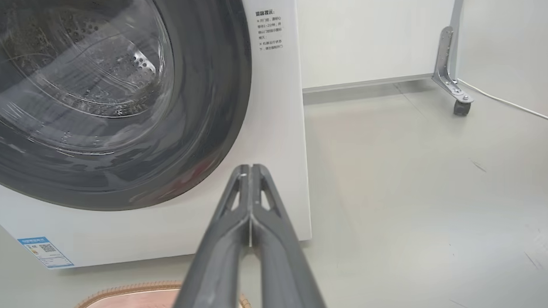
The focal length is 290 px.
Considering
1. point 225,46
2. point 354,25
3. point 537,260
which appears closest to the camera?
point 225,46

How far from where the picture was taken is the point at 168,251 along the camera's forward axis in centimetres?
61.1

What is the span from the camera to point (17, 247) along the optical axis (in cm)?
74.2

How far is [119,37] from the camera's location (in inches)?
16.05

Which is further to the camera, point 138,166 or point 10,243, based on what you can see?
point 10,243

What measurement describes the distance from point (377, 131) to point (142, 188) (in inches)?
31.26

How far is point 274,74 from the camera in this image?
1.337 ft

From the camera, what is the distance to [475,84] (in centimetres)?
116.1

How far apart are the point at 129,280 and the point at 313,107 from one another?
900 millimetres

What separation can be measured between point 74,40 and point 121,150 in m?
0.17

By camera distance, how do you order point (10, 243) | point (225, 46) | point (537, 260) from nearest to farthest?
point (225, 46), point (537, 260), point (10, 243)

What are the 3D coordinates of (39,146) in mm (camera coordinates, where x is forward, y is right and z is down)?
(431, -368, -12)

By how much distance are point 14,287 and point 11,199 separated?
0.31 metres

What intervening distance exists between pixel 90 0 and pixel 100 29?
0.04m

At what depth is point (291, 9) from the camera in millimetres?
361

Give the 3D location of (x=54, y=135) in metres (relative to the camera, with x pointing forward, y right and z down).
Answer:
(0.439, -0.349, -0.029)

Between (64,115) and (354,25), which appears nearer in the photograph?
(64,115)

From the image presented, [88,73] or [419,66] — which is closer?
[88,73]

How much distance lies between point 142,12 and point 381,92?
1.06m

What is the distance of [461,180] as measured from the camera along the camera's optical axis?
2.490 feet

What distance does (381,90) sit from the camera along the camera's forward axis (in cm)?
124.2

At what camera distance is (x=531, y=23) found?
1.60 metres

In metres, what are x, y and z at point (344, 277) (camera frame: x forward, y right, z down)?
(0.578, 0.142, 0.251)
